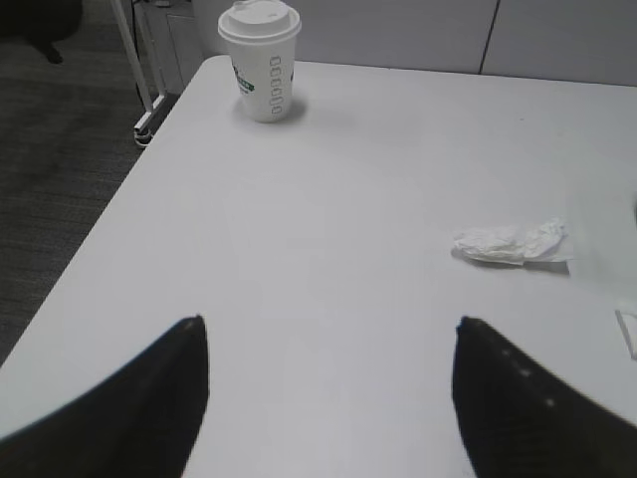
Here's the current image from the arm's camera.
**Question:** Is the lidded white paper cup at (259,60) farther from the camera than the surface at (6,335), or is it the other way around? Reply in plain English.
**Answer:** Seen from the camera, of the lidded white paper cup at (259,60) and the surface at (6,335) the further one is the surface at (6,335).

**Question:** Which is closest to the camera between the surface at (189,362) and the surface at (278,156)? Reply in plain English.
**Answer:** Of the surface at (189,362) and the surface at (278,156), the camera is closer to the surface at (189,362).

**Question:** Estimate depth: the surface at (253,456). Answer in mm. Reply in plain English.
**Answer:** The surface at (253,456) sits 323 mm from the camera.

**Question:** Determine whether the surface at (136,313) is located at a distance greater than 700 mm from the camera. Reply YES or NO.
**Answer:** NO.

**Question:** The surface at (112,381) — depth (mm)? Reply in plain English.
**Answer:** The surface at (112,381) appears at a camera distance of 88 mm.

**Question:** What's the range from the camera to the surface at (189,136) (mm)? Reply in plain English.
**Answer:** The distance between the lens and the surface at (189,136) is 573 mm.

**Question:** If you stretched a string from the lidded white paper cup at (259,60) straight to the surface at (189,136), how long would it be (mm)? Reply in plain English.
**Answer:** The lidded white paper cup at (259,60) and the surface at (189,136) are 124 mm apart.

